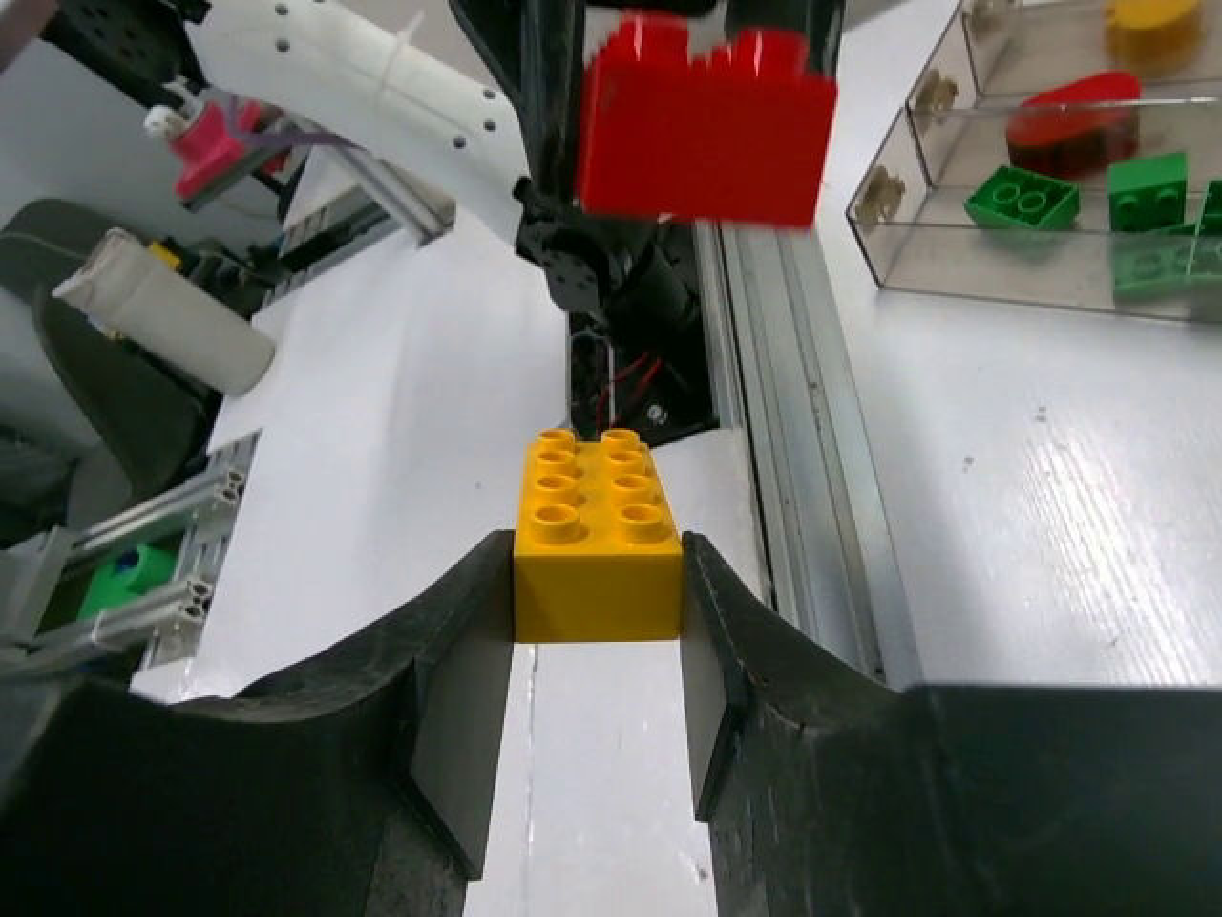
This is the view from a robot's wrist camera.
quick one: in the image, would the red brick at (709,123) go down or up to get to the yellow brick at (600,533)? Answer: Down.
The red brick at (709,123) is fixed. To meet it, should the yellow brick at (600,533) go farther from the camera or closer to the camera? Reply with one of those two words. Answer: Closer.
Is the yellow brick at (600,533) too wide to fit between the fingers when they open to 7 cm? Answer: No.
